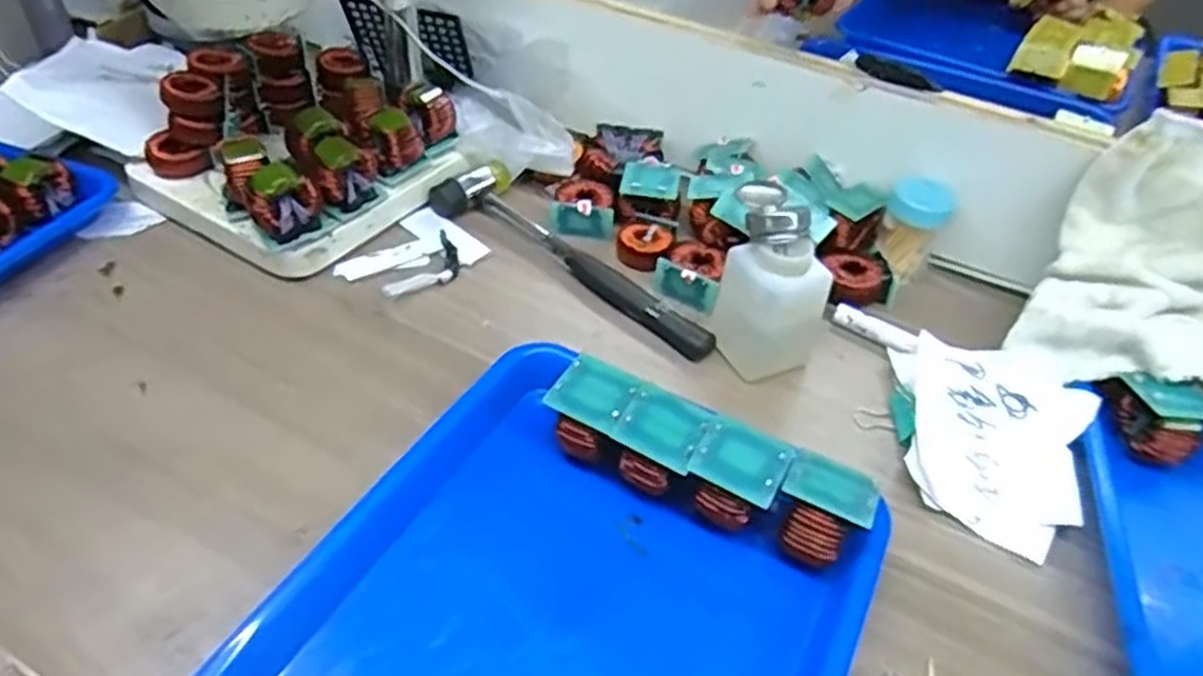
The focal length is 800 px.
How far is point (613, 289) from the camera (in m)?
0.610
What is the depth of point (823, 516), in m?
0.403
